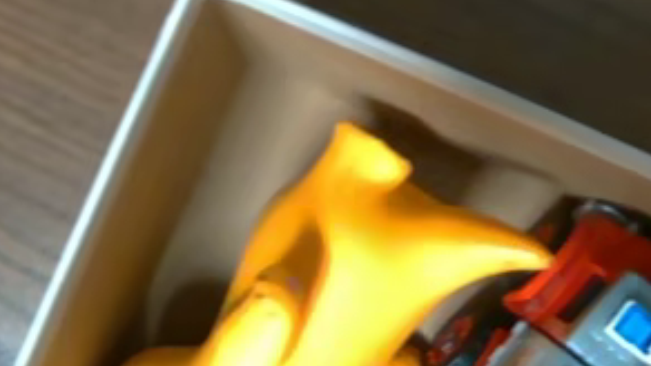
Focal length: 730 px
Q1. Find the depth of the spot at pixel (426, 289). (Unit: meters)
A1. That's 0.195 m.

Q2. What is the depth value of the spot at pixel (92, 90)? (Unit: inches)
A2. Roughly 10.7 in from the viewpoint.

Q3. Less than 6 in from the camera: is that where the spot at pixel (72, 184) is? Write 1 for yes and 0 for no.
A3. 0

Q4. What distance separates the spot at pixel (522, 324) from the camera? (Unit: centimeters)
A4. Close to 20.6 cm.

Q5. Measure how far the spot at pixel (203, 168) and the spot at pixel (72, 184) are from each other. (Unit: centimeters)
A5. About 5.0 cm.

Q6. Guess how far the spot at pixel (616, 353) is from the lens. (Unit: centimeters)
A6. Its depth is about 19.0 cm.

